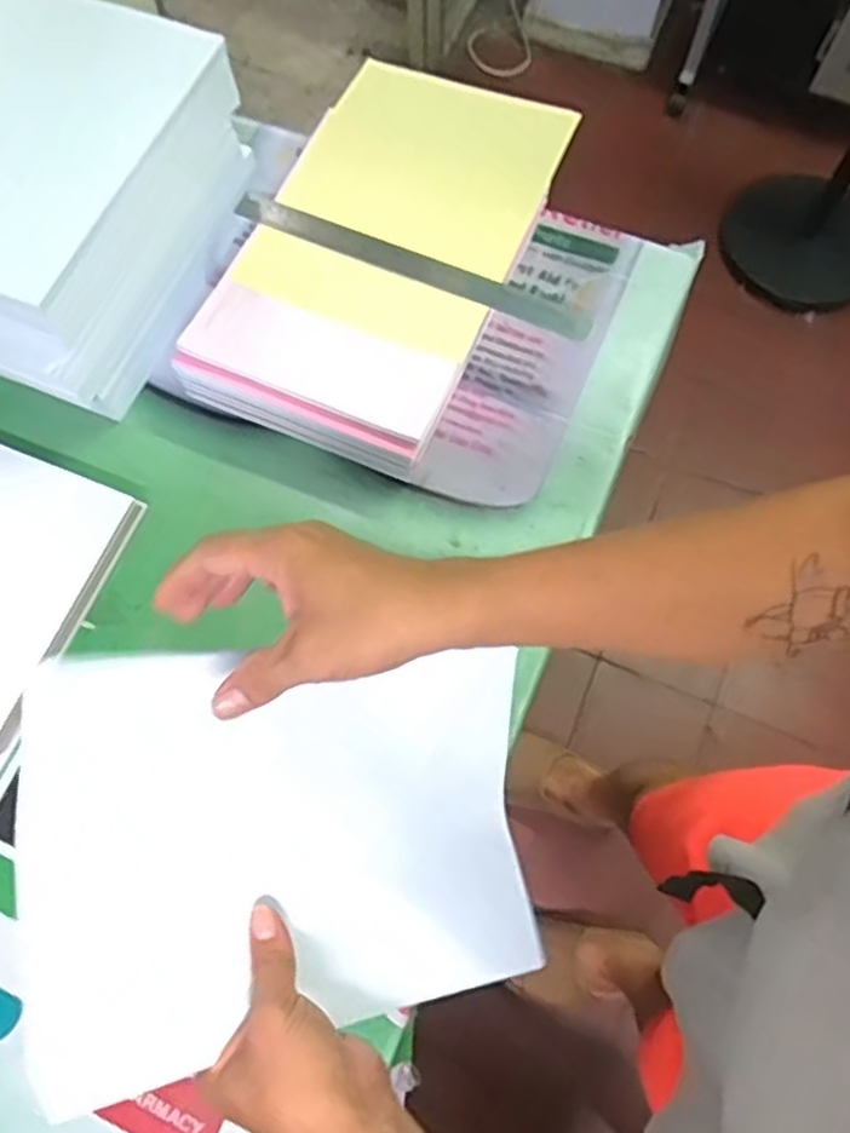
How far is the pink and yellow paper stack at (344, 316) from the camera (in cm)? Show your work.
Edge pixels: (450, 80), (286, 433)
Actual size ≈ 34.3 cm
Apparent size = √((450 − 286)² + (433 − 80)²) = 389 px
Focal length ≈ 790 px
Distance from the camera = focal length × actual size ÷ apparent size = 790 × 34.3 ÷ 389 = 69.7 cm
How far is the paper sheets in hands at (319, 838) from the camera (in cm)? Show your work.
Edge pixels: (16, 900), (530, 900)
Actual size ≈ 30.4 cm
Apparent size = 530 − 16 = 514 px
Distance from the camera = focal length × actual size ÷ apparent size = 790 × 30.4 ÷ 514 = 46.7 cm
